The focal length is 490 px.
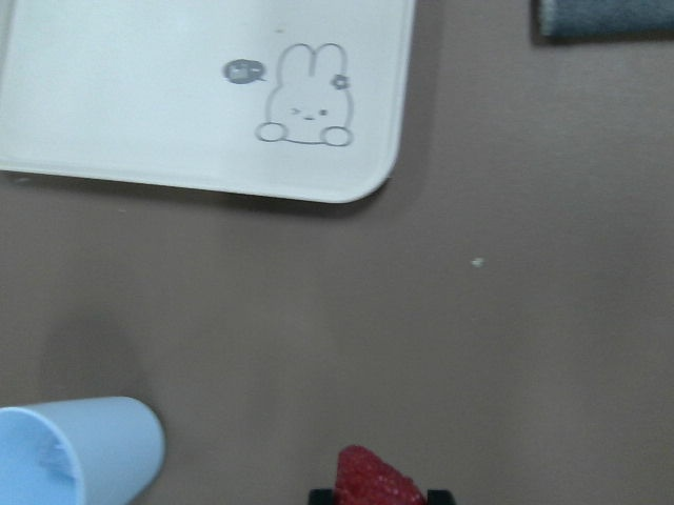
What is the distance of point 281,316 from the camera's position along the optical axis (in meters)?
0.290

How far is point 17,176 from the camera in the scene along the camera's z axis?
34.2cm

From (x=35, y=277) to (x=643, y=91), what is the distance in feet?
1.278

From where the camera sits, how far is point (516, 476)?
0.834ft

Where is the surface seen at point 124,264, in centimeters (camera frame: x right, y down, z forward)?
(-13.9, 0.9, 31.7)

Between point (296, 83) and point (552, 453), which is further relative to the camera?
point (296, 83)

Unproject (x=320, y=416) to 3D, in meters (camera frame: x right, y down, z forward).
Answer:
(-0.010, 0.095, 0.280)

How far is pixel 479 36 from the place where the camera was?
278 millimetres

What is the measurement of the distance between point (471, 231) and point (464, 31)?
0.117 meters

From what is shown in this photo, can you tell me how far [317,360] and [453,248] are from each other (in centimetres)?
10.1

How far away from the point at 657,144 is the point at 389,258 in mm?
152

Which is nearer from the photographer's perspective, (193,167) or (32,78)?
(193,167)

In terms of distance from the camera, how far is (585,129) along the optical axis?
261mm

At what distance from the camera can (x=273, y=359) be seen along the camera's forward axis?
28.9 cm

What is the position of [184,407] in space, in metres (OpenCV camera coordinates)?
(-0.094, 0.096, 0.299)

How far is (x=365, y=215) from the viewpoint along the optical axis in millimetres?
284

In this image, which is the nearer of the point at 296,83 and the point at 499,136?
the point at 499,136

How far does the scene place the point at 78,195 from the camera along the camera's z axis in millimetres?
329

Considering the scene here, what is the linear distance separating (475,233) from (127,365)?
0.752ft

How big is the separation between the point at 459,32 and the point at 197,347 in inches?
9.62

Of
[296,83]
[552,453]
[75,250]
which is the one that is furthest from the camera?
[75,250]

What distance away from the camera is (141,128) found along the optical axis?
321 millimetres

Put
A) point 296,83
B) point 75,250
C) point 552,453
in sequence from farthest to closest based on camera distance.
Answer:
point 75,250 → point 296,83 → point 552,453
